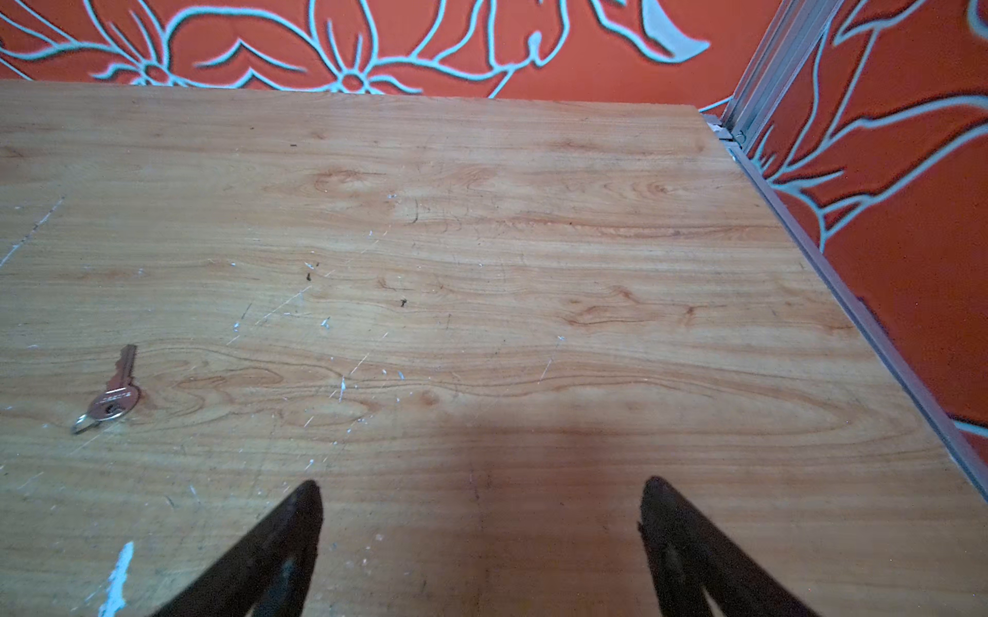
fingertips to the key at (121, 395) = 0.204 m
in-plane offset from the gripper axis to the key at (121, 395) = 0.185 m left, then 0.035 m down
